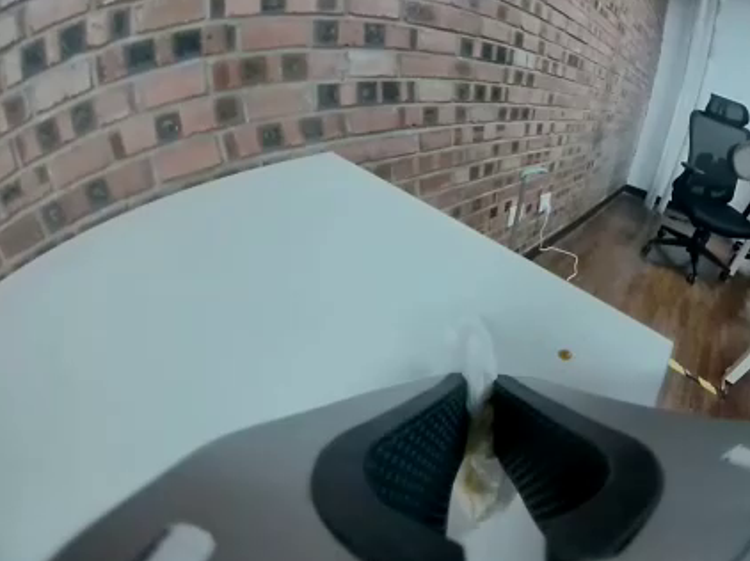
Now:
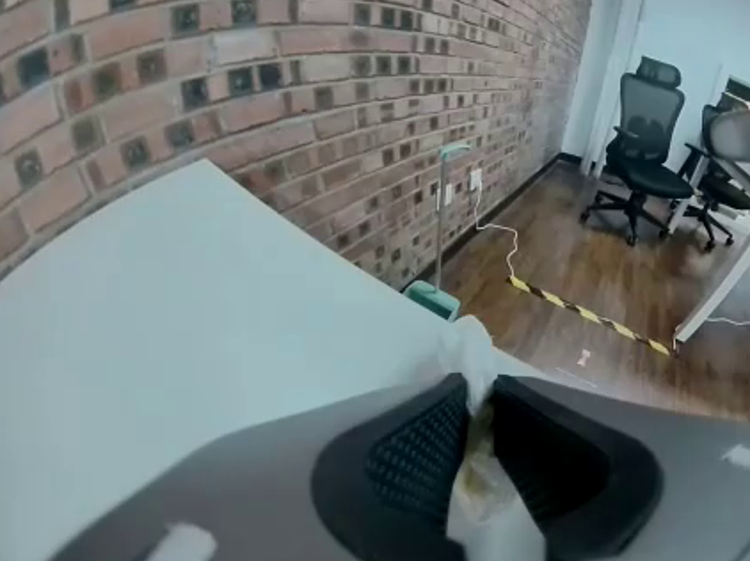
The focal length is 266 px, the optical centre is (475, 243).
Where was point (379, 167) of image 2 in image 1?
[465, 181]
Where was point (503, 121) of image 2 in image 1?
[575, 150]
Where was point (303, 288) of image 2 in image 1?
[456, 249]
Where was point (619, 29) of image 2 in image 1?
[689, 65]
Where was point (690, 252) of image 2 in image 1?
[749, 296]
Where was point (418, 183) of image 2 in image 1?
[495, 200]
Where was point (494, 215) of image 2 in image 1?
[558, 239]
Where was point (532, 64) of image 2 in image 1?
[604, 98]
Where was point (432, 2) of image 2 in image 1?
[523, 39]
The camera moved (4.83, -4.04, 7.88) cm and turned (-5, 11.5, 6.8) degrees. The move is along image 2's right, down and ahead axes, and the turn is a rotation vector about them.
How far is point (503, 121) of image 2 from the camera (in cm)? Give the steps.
In image 1: (575, 150)
Lens distortion: small
Without the rotation = (575, 150) rotated by (5, -11.5, -6.8) degrees = (507, 120)
Parallax in x = 507 - 503 = 4 px, too small to triangulate
Depth by eye ≈ 129.4 cm
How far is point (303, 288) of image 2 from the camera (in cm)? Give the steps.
In image 1: (456, 249)
Lens distortion: too large to triangulate
Depth by eye ≈ 15.9 cm
